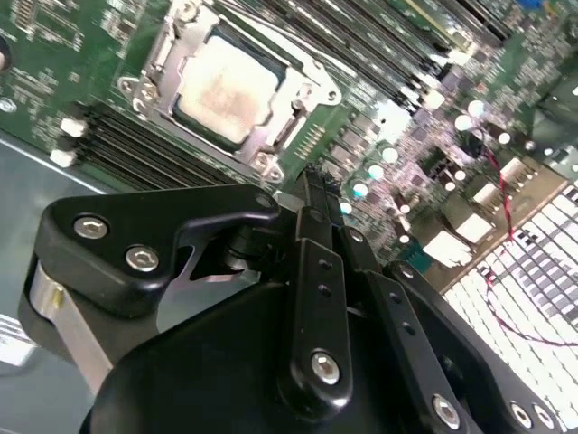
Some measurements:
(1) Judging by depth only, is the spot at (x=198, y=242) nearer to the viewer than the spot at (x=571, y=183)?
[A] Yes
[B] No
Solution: [A]
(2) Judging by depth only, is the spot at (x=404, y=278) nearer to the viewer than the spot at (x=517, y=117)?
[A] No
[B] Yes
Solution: [B]
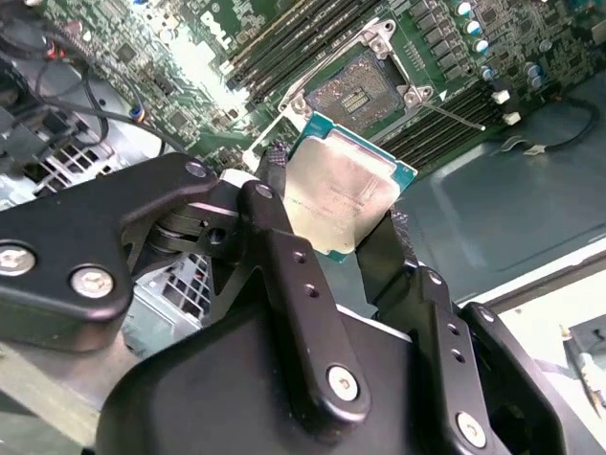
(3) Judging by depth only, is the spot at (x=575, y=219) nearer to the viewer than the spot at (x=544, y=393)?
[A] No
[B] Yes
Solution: [A]
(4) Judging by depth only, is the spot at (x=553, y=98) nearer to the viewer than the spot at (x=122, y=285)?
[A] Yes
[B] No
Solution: [B]
